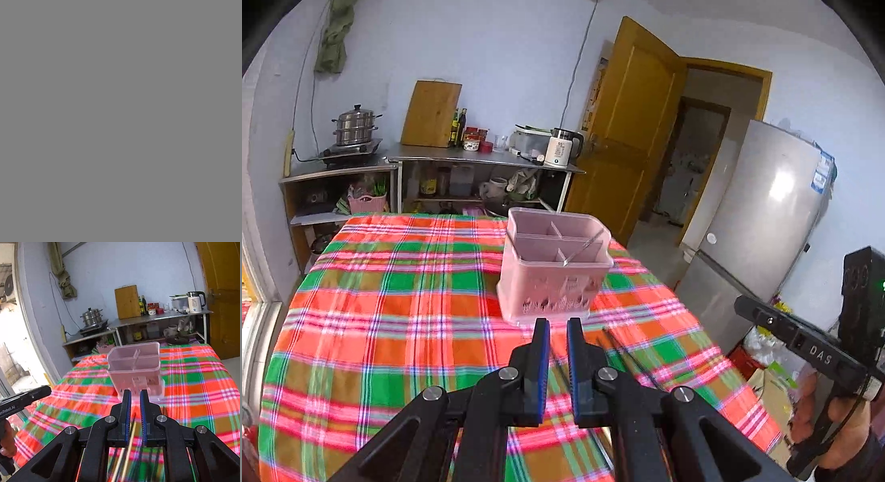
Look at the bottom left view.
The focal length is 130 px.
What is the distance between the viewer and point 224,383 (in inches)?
11.47

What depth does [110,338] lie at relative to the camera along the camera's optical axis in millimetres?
1516

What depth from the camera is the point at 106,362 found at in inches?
26.25

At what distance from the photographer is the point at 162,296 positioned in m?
1.517

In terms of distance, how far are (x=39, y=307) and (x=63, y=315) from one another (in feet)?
1.409

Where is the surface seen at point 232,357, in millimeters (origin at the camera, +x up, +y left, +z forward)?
(66, -1624, 1351)

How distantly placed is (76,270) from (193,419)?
7.059 ft

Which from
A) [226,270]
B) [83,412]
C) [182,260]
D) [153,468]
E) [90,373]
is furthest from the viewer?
[182,260]

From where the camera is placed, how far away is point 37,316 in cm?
117.3

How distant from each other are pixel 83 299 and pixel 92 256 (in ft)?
2.286

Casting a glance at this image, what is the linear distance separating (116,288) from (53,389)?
5.107 ft

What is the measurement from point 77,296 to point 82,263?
1.759ft

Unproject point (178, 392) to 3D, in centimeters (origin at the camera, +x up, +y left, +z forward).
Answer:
(-9.3, -17.1, 34.8)

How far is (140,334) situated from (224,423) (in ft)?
5.204

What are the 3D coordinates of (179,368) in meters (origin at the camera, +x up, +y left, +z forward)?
(-0.025, -0.213, 0.431)

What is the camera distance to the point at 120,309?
1.691 metres

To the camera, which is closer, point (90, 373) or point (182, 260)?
point (90, 373)

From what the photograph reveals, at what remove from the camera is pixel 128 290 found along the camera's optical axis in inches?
60.29

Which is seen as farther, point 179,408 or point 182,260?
point 182,260

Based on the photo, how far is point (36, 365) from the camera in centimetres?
154.7

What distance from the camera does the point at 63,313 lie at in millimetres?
1585

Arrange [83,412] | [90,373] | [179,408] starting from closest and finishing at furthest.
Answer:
1. [179,408]
2. [83,412]
3. [90,373]

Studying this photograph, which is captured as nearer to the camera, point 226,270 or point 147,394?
point 147,394
